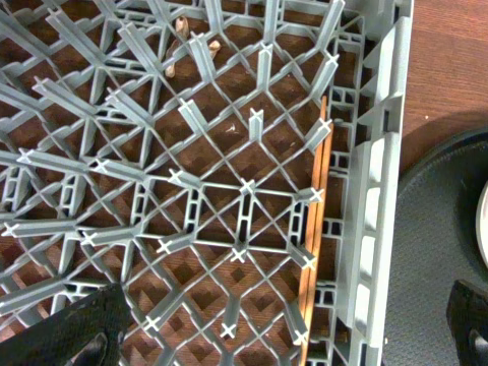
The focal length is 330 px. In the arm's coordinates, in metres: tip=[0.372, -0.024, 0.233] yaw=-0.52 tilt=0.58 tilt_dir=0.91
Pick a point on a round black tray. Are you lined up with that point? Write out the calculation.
Round black tray: pixel (436, 258)
Going straight down, the gripper lands at: (265, 244)
Gap right in the image ≈ 0.182 m
Gap up in the image ≈ -0.016 m
Image right, in the arm's axes = (cos(yaw), sin(yaw)) = (cos(-0.52), sin(-0.52)) = (0.868, -0.497)
Image up, in the arm's axes = (-sin(yaw), cos(yaw)) = (0.497, 0.868)
Move = gap right × image right + gap up × image up = 0.182 × (0.868, -0.497) + (-0.016) × (0.497, 0.868) = (0.150, -0.104) m
Target = tip + move = (0.372, -0.024) + (0.150, -0.104) = (0.522, -0.128) m
Length of the move = √(0.150² + (-0.104)²) = 0.183 m
Lined up (within 0.02 m)? 0.183 ≥ 0.02, so no
